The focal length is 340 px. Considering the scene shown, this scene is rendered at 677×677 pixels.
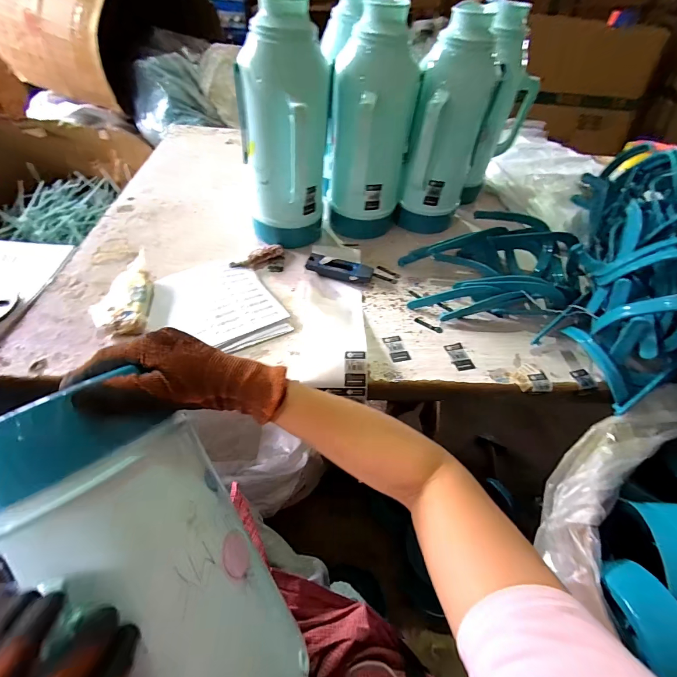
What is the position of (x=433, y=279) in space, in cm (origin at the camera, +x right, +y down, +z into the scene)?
(19.5, -12.1, 71.1)

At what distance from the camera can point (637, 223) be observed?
1.723 ft

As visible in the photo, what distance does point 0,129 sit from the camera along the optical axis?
102.1 cm

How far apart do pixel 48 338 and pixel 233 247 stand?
353 mm

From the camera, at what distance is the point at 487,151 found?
0.871 metres

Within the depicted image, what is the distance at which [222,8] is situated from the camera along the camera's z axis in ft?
4.957

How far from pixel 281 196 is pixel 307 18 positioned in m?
0.261

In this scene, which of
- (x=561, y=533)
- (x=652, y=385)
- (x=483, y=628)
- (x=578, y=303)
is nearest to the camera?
(x=483, y=628)

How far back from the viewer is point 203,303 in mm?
595

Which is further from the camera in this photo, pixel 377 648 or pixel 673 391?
pixel 673 391

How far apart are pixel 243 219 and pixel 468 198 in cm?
63.6

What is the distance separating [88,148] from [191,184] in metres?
0.521

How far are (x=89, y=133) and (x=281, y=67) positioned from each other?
895mm

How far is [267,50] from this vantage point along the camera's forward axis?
509mm

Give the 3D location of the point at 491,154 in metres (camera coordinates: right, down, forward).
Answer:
(0.391, -0.470, 0.880)

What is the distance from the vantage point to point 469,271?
72.8 centimetres

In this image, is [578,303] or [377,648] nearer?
[377,648]

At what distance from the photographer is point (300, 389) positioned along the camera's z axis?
293 millimetres

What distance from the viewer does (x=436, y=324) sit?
0.632 m

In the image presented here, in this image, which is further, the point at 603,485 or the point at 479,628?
the point at 603,485

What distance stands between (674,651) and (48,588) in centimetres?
58.2

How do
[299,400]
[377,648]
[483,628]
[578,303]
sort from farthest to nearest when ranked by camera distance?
[578,303] → [377,648] → [299,400] → [483,628]

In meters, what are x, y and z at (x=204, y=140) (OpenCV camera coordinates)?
(-0.410, -0.608, 1.056)
